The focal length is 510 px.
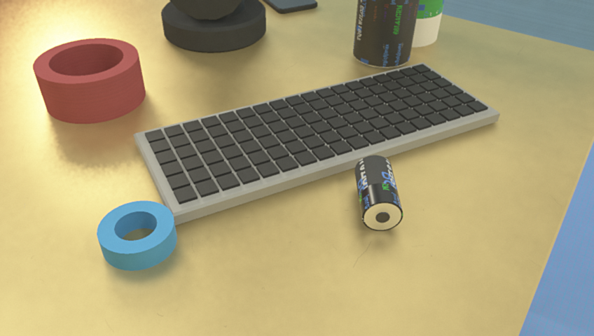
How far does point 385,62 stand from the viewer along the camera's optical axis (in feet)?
2.076

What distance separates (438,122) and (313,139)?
132mm

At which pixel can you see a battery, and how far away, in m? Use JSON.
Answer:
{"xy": [377, 193], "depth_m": 0.407}

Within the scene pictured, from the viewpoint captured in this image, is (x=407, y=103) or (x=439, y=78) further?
(x=439, y=78)

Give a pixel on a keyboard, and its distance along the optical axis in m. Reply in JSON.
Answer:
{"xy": [302, 138], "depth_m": 0.495}

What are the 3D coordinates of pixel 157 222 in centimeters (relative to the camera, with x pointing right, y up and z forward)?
(-10.9, -4.2, 39.6)

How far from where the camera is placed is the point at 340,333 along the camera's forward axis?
0.343 meters

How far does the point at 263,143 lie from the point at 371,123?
114 millimetres

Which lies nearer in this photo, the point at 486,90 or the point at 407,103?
the point at 407,103

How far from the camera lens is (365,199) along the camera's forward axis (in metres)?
0.411

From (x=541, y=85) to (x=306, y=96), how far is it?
0.294 meters

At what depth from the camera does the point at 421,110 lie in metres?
0.535

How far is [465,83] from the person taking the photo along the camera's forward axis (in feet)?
2.026

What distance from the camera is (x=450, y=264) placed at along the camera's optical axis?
39.2 centimetres

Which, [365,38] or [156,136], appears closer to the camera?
[156,136]

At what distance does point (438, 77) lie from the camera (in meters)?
0.594

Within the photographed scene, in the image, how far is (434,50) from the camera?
2.261ft

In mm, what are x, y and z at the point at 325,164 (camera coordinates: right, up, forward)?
(26, 4, 465)

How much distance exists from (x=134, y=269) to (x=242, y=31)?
38.2cm
